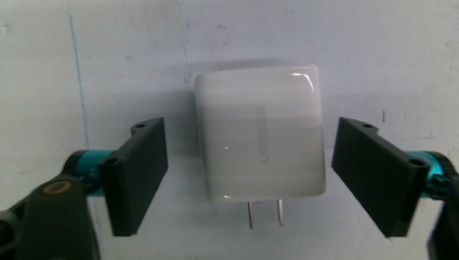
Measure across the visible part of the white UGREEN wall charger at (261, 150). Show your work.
Real size ≈ 4.7 cm
Edges: (255, 68), (265, 199)
Size in the image = √((265 - 255)² + (199 - 68)²) = 131 px
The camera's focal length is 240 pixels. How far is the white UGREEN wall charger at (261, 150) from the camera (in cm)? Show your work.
Distance = focal length · real size / size in the image = 240 · 4.7 / 131 = 8.6 cm
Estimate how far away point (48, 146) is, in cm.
11.2
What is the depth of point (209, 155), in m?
0.085
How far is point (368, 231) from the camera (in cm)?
10.7
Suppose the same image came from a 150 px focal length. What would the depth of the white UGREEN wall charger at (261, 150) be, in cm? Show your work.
Distance = focal length · real size / size in the image = 150 · 4.7 / 131 = 5.4 cm
